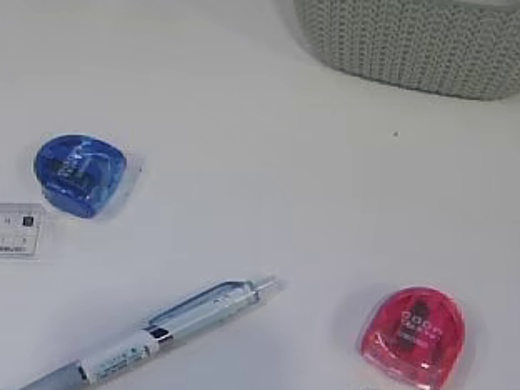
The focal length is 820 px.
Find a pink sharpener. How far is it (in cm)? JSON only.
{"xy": [415, 340], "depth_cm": 33.7}
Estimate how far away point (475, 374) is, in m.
0.343
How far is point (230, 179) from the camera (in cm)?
40.1
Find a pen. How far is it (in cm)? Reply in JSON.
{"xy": [139, 354], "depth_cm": 34.9}
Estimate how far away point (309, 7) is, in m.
0.395
